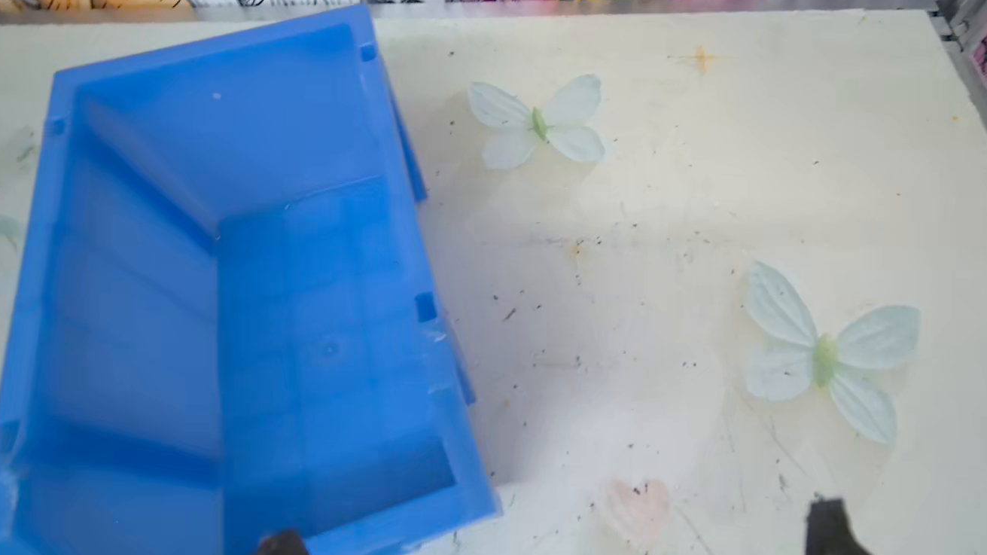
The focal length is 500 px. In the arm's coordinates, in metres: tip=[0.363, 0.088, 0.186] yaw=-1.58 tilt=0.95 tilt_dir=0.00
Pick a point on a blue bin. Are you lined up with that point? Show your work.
Blue bin: pixel (236, 388)
Spot straight below the gripper: (559, 549)
Error right in the image ≈ -0.183 m
Error up in the image ≈ 0.077 m
Image right, in the arm's axes = (cos(yaw), sin(yaw)) = (cos(-1.58), sin(-1.58)) = (-0.009, -1.000)
Image up, in the arm's axes = (-sin(yaw), cos(yaw)) = (1.000, -0.009)
Move = error right * image right + error up * image up = -0.183 * (-0.009, -1.000) + 0.077 * (1.000, -0.009) = (0.079, 0.182) m
Target = tip + move = (0.363, 0.088) + (0.079, 0.182) = (0.442, 0.270) m
Length of the move = sqrt(0.079^2 + 0.182^2) = 0.198 m
Lined up (within 0.02 m)? 0.198 >= 0.02, so no
